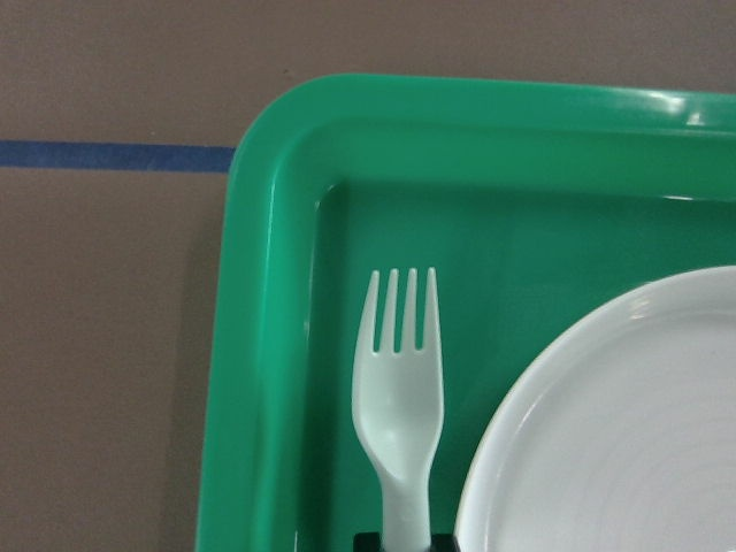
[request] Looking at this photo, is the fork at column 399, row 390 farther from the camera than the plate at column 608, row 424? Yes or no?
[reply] no
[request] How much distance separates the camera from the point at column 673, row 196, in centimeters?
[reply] 18.4 cm
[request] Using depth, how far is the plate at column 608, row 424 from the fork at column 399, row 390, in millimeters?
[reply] 76 mm
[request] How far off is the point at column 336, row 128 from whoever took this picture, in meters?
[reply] 0.161 m
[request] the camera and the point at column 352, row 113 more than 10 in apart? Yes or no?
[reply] no
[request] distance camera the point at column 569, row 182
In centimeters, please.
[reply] 18.1 cm
